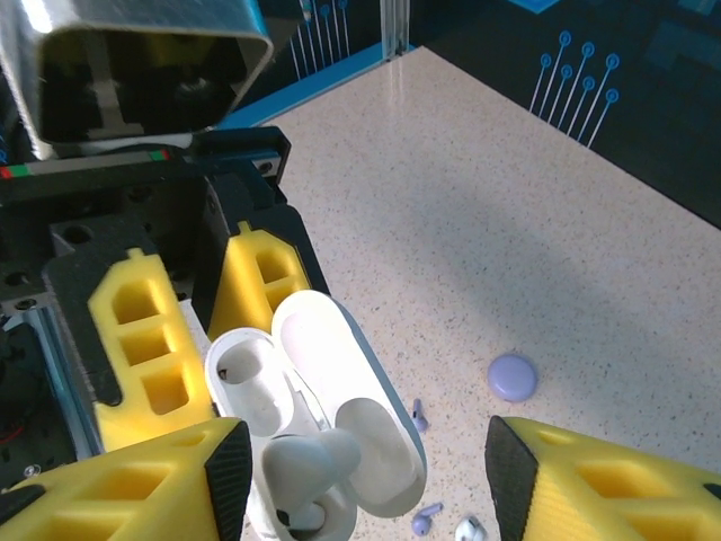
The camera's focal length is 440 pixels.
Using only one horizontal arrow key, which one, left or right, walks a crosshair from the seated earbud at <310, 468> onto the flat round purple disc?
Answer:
right
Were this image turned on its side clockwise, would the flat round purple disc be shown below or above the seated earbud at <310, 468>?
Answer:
below
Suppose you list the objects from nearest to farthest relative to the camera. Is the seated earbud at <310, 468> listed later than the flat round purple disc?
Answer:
no
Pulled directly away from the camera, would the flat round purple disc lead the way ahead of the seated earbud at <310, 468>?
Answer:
yes
